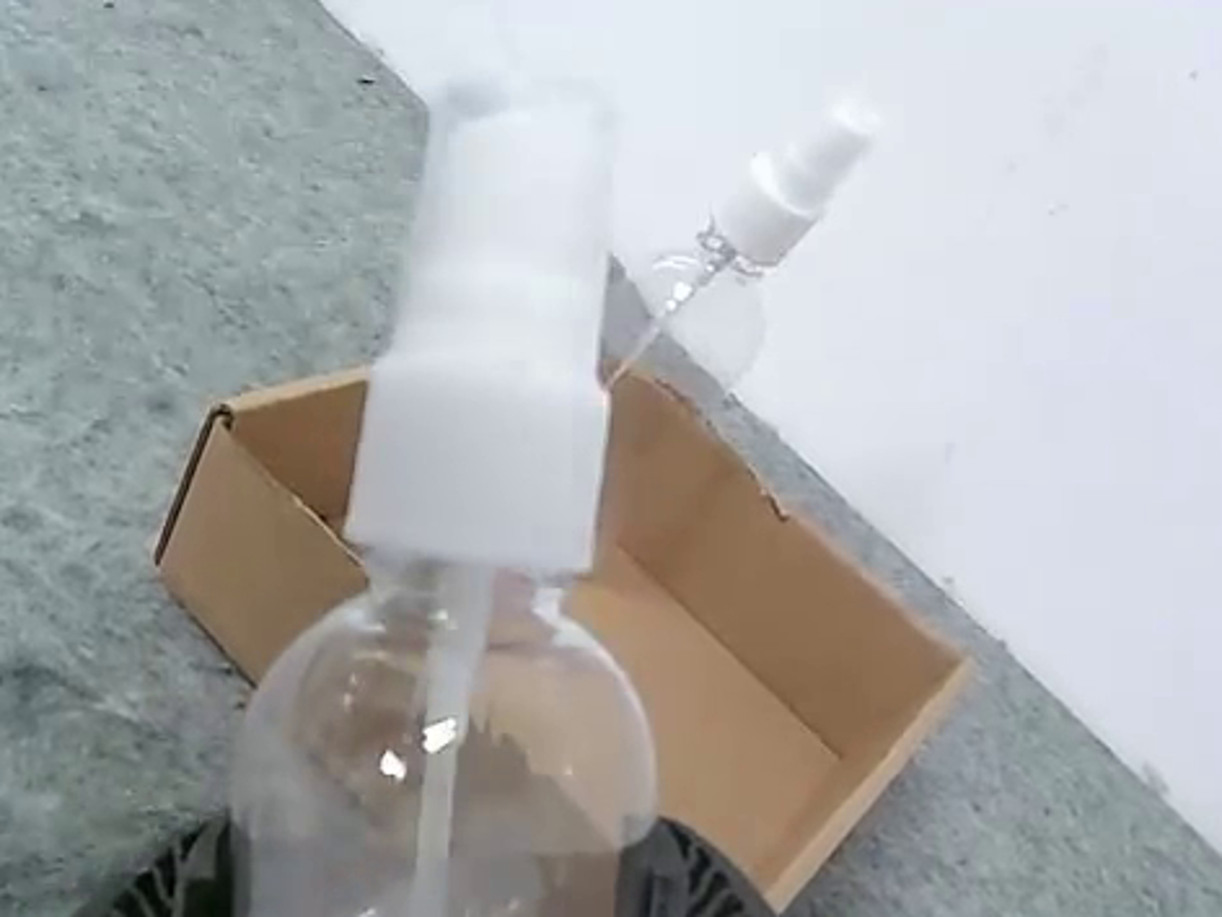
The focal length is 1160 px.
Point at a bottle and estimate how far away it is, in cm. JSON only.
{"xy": [444, 752], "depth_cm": 11.7}
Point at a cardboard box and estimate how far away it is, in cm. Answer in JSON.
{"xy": [790, 685], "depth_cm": 36.5}
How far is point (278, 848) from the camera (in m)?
0.123
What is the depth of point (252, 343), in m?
0.366
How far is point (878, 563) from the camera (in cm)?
46.6
